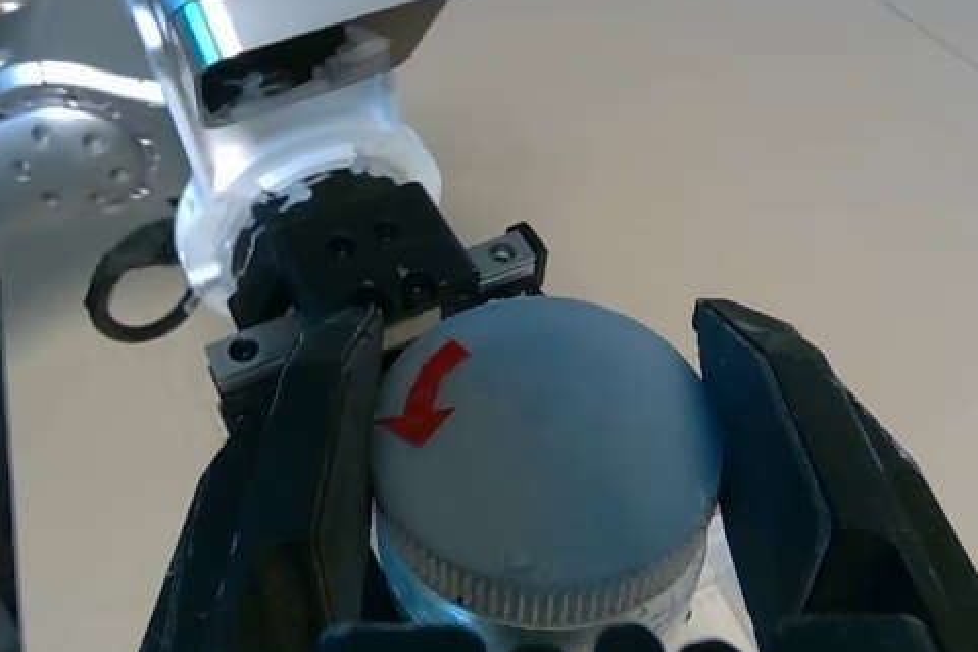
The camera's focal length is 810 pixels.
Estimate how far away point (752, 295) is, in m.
0.41
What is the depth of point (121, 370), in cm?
37.7
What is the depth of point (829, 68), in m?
0.55
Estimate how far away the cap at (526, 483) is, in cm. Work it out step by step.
Real size ≈ 4.7 cm
Edge pixels: (374, 497), (719, 466)
Apparent size = sqrt((719 - 374)^2 + (497 - 466)^2) = 346 px
Distance = focal length * real size / apparent size = 810 * 4.7 / 346 = 11.0 cm
